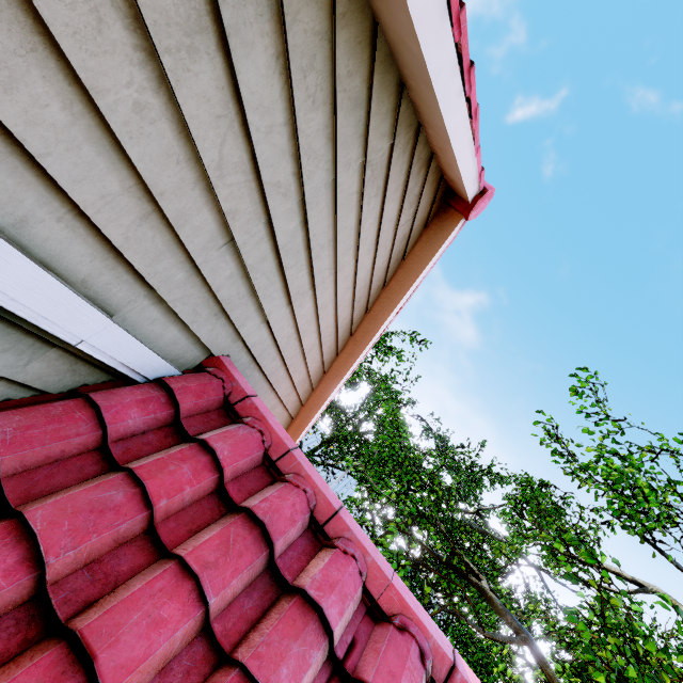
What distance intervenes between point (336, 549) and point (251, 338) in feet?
5.48

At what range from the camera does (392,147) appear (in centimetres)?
230

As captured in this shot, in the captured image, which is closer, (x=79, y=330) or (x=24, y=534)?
(x=24, y=534)

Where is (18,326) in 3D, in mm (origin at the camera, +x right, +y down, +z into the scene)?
(-1384, -66, 1464)

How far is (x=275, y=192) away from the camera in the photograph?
6.15 feet

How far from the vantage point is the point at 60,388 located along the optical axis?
73.1 inches

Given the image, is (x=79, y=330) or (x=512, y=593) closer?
(x=79, y=330)

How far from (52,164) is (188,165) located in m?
0.47

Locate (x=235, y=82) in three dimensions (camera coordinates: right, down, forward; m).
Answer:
(-0.42, -1.01, 1.34)

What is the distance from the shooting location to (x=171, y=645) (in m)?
1.36

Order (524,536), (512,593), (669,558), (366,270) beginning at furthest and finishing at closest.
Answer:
1. (524,536)
2. (512,593)
3. (669,558)
4. (366,270)

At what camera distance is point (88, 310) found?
1.55 m

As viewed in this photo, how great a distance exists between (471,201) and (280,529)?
3.16 meters

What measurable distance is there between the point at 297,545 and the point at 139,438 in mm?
1111

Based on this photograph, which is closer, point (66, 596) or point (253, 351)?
point (66, 596)

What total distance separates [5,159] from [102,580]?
62.7 inches

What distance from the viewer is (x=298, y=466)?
7.72ft

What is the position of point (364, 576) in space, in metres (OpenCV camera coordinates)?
(0.14, 1.43, 2.07)

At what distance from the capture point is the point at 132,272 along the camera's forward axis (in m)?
1.64

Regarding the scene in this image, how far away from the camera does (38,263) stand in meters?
1.31

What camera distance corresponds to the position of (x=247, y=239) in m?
1.99

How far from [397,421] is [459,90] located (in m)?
7.12

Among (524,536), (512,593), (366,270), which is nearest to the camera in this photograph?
(366,270)
